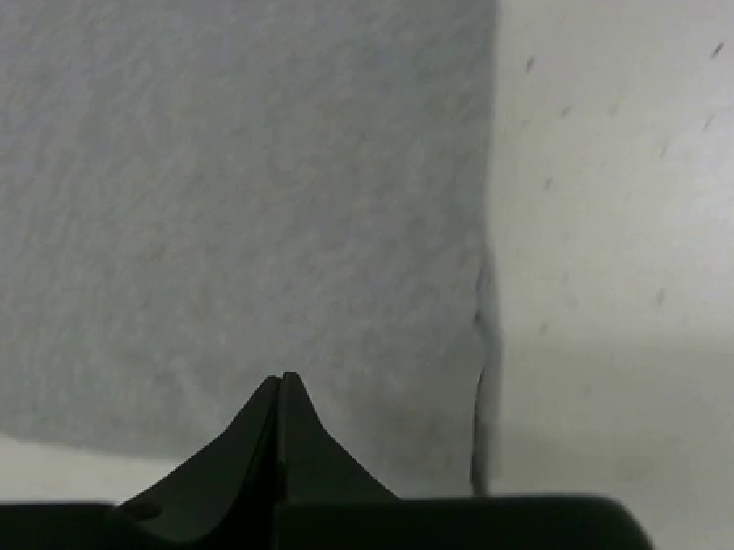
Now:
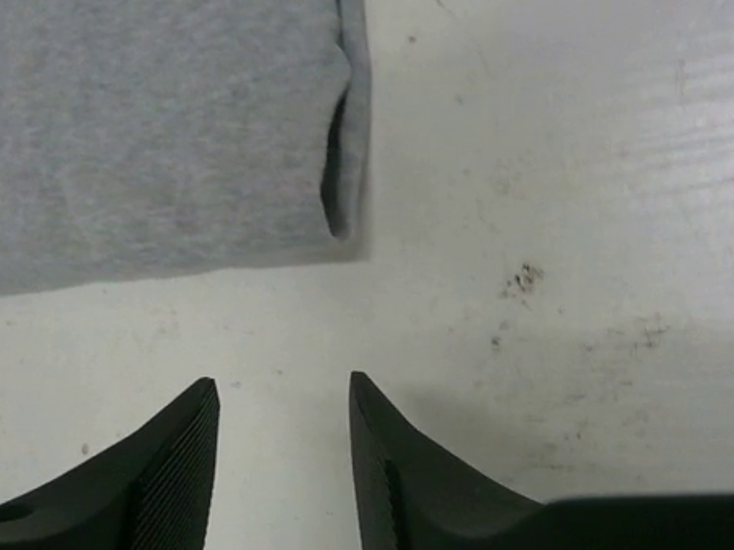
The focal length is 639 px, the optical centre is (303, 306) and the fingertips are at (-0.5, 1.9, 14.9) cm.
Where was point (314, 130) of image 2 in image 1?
[452, 389]
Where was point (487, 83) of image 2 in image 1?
[614, 386]
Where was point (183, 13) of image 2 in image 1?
[315, 251]
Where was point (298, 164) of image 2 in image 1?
[439, 423]
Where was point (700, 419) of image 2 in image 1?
out of view
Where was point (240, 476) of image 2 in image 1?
out of view
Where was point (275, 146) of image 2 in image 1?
[411, 394]
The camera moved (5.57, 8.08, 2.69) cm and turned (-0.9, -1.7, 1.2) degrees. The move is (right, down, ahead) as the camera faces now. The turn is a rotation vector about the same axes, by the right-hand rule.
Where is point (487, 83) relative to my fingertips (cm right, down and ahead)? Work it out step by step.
Same point in image 1: (614, 386)
Lens distortion: small
With the camera's turn undone = (614, 386) rotated by (0.9, 1.7, -1.2) degrees = (639, 370)
Shift in y = 370 − 83 = 287 px
Pixels from centre = 370 − 306 = 64 px
Depth = (focal length × move down − pixels from centre × move ahead) / shift = (639 × 8.08 − 64 × 2.69) / 287 = (5163.12 − 172.16) / 287 = 4990.96 / 287 = 17.4 cm
Right of the camera = (x − centre x) × depth / focal length = (487 − 303) × 17.4 / 639 = 5.0 cm
Down from the camera = (y − centre y) × depth / focal length = (83 − 306) × 17.4 / 639 = -6.1 cm
Offset = (right, down, depth) − fingertips = (5.0, -6.1, 17.4) − (-0.5, 1.9, 14.9) = (5.5, -8.0, 2.5) cm
Between the fingers? no
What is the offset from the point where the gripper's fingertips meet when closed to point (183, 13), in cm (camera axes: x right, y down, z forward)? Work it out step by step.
Same point in image 1: (315, 251)
Lens distortion: small
With the camera's turn undone = (315, 251) rotated by (0.9, 1.7, -1.2) degrees = (333, 240)
Shift in y = 240 − 13 = 227 px
Pixels from centre = 240 − 306 = -66 px
Depth = (focal length × move down − pixels from centre × move ahead) / shift = (639 × 8.08 − (-66) × 2.69) / 227 = (5163.12 − (-177.54)) / 227 = 5340.66 / 227 = 23.5 cm
Right of the camera ≈ -4.5 cm
Down from the camera ≈ -10.9 cm
Offset = (right, down, depth) − fingertips = (-4.5, -10.9, 23.5) − (-0.5, 1.9, 14.9) = (-4.0, -12.8, 8.6) cm
Between the fingers? no
